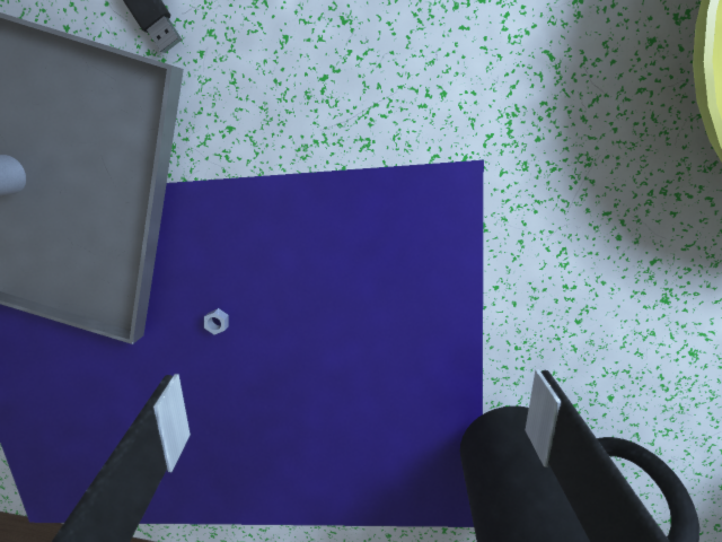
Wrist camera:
> fingertips to the tray at [82, 176], forward component along the tool axis only? Roughly is fine.
About 14 centimeters, forward only.
> fingertips to the mug at [534, 491], forward component along the tool axis only? Roughly is fine.
About 4 centimeters, forward only.
> fingertips to the nut at [210, 323], forward component along the tool axis only? Roughly is fine.
About 13 centimeters, forward only.
> fingertips to pixel [353, 481], forward component along the tool axis only? Roughly is fine.
About 11 centimeters, forward only.
